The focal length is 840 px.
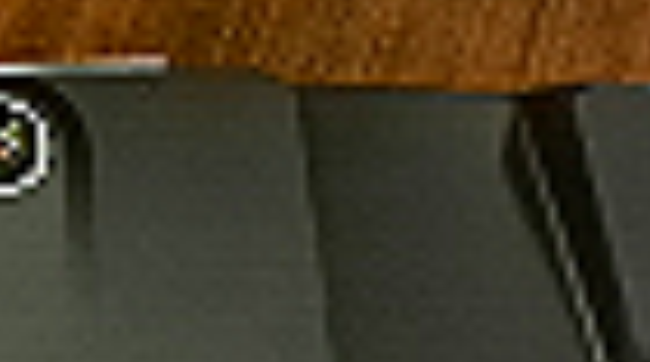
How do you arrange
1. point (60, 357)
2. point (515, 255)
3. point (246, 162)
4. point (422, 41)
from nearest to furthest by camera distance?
1. point (60, 357)
2. point (246, 162)
3. point (515, 255)
4. point (422, 41)

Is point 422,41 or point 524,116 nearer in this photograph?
point 524,116

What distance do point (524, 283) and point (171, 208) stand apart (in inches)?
9.02

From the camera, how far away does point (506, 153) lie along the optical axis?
558mm

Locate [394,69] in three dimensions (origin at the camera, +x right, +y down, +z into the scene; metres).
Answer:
(0.068, -0.112, 0.872)

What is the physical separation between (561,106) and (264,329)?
0.26 meters

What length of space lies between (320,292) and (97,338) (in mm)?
121

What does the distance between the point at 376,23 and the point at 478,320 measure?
438 millimetres

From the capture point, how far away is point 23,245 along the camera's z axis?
0.41 m

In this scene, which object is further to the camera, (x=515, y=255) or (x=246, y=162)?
(x=515, y=255)

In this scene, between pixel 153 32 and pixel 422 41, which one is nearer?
pixel 153 32

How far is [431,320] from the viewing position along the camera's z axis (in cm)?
50.2

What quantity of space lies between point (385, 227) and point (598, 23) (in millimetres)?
563

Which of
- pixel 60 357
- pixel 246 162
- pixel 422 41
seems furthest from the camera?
pixel 422 41

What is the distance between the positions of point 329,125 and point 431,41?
1.326 ft

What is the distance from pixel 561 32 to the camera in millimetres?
950

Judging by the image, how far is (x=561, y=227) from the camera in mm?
563

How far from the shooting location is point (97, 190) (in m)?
0.43

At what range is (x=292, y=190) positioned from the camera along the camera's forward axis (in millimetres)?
470

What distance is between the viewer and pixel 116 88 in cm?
45.6

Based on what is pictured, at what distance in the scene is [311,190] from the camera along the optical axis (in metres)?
0.50

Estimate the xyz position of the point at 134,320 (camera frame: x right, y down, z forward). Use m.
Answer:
(-0.098, 0.072, 0.422)

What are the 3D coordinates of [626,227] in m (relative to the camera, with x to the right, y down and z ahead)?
(0.187, 0.030, 0.552)
